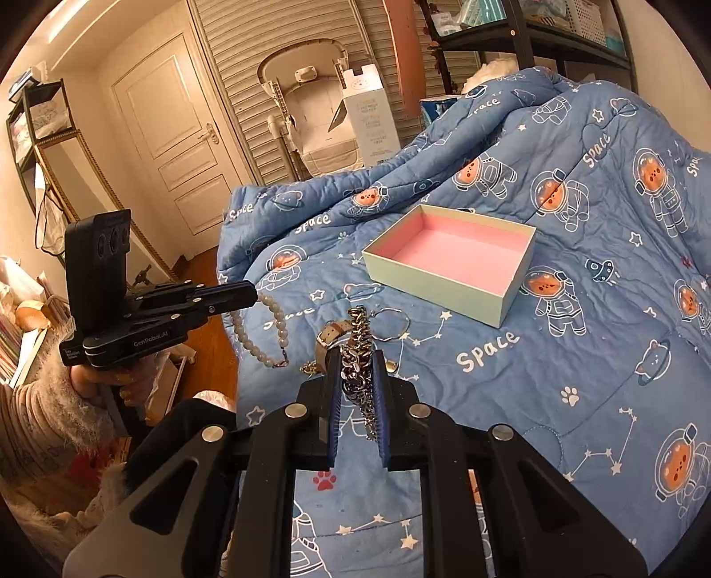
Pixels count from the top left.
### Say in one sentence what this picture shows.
A wide-angle view shows a black gripper holding a metal chain over a quilted bed, with an open box and some jewelry nearby and a person's hand holding a black device at the left.

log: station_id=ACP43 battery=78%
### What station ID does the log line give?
ACP43

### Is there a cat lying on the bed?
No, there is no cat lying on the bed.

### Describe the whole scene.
This is a bedroom seen through a wide-angle lens, with a patterned quilt spread over the bed and a black gripper reaching in from the bottom. Bracelets and an open box lie on the quilt, and someone in a fuzzy sleeve holds a black device on the left. Behind the bed are a closed door, shelving, a slatted shutter and a padded chair-like item.

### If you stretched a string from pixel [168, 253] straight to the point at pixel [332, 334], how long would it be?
Roughly 2.58 meters.

